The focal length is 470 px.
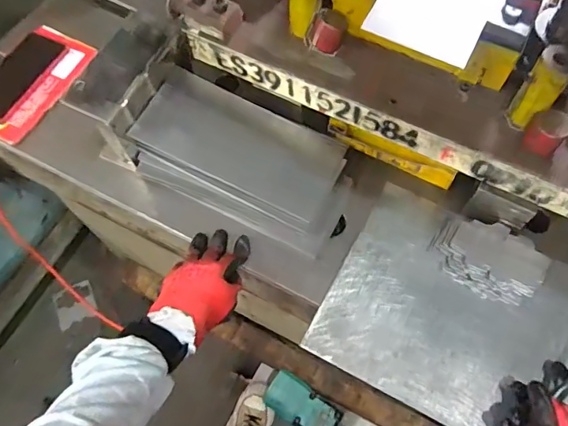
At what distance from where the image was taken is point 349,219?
2.105 feet

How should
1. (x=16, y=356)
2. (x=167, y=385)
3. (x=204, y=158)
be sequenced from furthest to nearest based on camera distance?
(x=16, y=356)
(x=204, y=158)
(x=167, y=385)

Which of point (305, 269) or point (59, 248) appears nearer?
point (305, 269)

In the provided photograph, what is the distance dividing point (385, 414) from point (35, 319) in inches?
46.49

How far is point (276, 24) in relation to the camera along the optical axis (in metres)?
0.616

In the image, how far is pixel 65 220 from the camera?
5.349 feet

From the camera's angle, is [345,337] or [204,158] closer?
[345,337]

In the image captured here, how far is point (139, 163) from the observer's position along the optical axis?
0.666 m

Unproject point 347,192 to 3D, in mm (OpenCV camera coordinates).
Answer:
(92, -29, 654)

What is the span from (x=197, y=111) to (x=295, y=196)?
0.178 meters

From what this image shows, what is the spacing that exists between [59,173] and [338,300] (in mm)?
437

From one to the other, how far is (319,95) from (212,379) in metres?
1.073

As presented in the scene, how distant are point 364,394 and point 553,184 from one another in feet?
2.892

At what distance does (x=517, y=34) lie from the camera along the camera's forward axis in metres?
0.498

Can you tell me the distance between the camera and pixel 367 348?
0.567 meters

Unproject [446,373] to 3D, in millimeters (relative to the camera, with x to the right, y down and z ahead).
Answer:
(199, 196, 553)

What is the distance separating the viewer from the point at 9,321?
61.29 inches

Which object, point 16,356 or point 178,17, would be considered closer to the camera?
point 178,17

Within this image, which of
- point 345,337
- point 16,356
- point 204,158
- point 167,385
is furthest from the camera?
point 16,356

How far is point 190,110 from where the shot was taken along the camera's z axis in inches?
25.62

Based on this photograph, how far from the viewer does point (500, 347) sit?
0.560 meters

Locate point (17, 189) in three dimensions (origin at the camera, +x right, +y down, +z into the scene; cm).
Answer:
(-75.0, -6.7, 140.8)

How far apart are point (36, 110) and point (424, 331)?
0.646m
